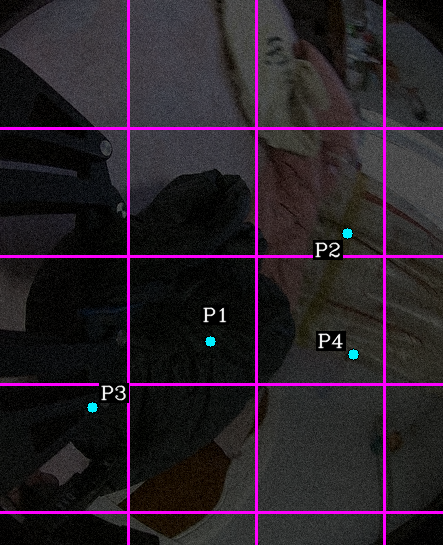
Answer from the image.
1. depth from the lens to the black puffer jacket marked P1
12.3 cm
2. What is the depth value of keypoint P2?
105.1 cm
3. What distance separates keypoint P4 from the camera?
112.6 cm
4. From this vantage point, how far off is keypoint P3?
5.3 cm
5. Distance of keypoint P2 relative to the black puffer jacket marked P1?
124.8 cm
